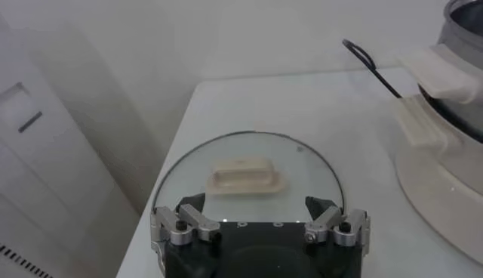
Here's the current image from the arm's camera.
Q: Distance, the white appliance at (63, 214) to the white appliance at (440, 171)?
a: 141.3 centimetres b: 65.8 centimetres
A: b: 65.8 centimetres
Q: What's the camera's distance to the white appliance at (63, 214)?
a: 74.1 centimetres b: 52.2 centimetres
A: b: 52.2 centimetres
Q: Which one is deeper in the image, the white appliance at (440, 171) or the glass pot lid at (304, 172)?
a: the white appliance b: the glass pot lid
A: b: the glass pot lid
